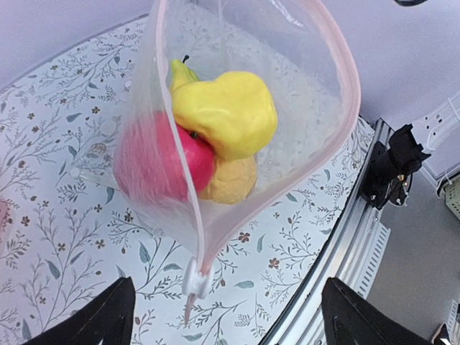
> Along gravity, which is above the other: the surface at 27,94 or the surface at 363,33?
The surface at 363,33.
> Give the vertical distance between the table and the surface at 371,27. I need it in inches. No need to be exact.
8 inches.
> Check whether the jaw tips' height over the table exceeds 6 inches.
Yep.
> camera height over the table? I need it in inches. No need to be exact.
14 inches.
